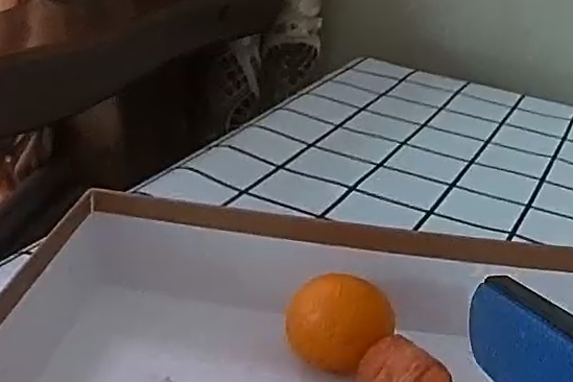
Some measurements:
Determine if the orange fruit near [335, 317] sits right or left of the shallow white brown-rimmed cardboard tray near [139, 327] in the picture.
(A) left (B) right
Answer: (B)
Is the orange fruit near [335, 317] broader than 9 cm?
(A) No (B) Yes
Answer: (A)
